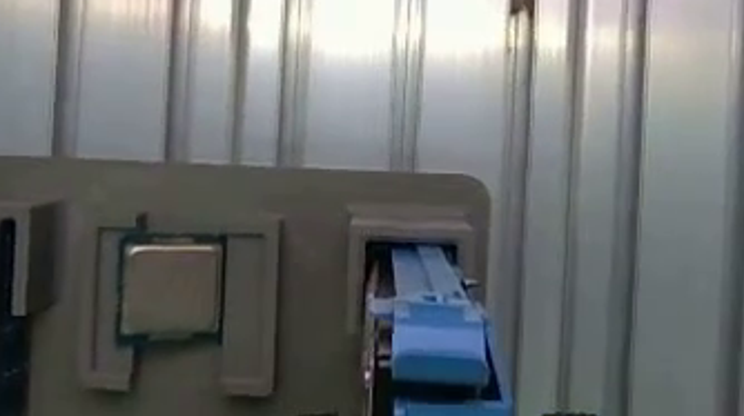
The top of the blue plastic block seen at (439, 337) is 16.1 cm above the table.
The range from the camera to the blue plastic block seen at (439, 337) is 15.8 cm.
